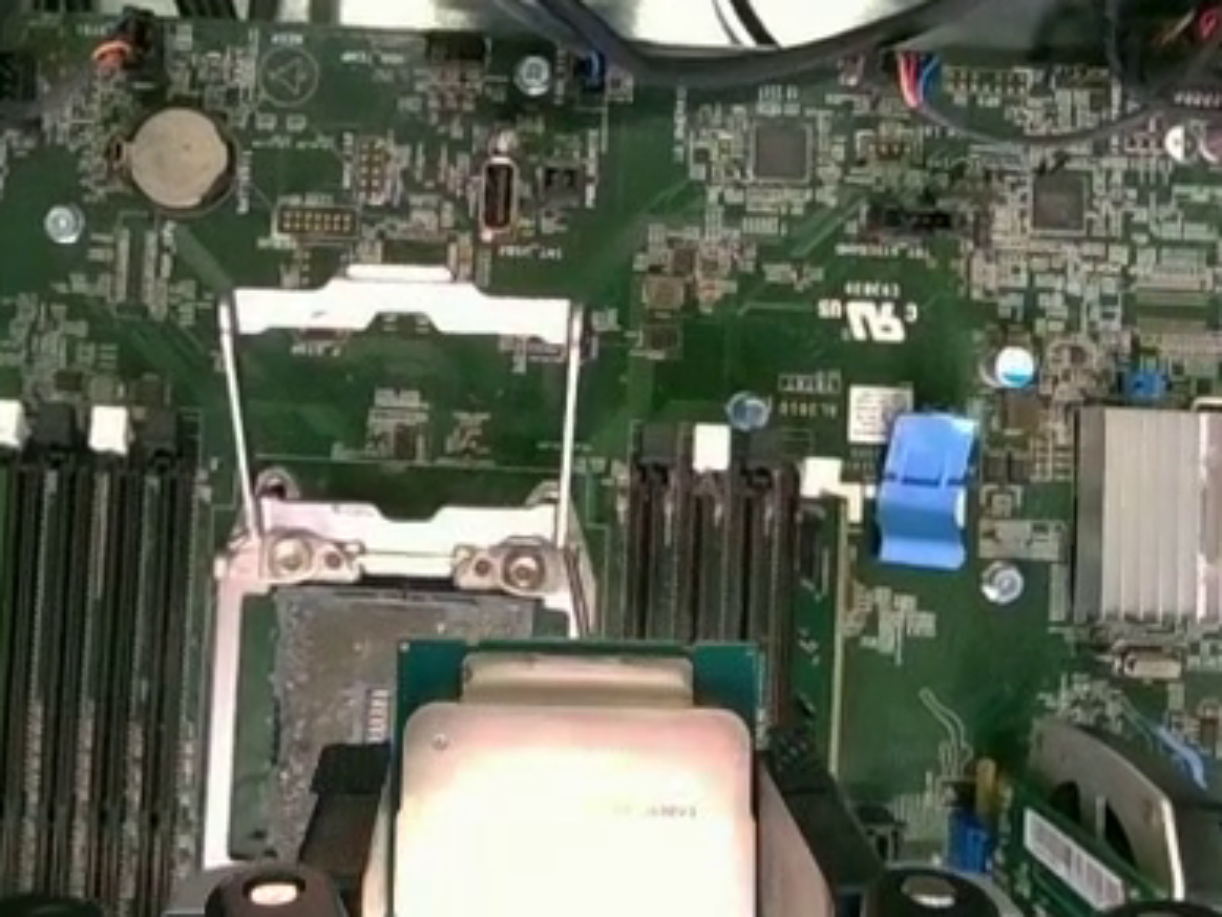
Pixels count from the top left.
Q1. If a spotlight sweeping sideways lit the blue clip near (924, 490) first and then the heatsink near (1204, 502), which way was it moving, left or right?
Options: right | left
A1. right

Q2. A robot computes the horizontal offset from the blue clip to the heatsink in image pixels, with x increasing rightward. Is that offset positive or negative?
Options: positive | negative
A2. positive

